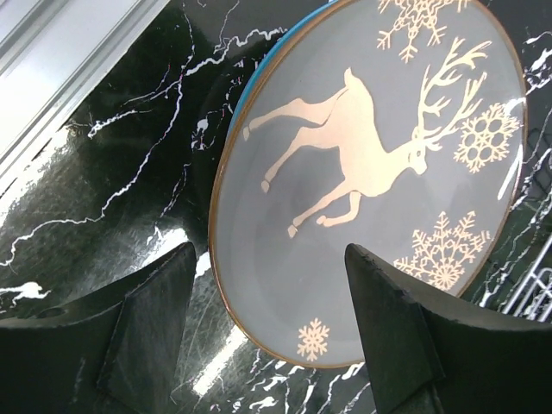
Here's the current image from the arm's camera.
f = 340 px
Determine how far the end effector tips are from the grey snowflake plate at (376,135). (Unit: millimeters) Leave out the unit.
86
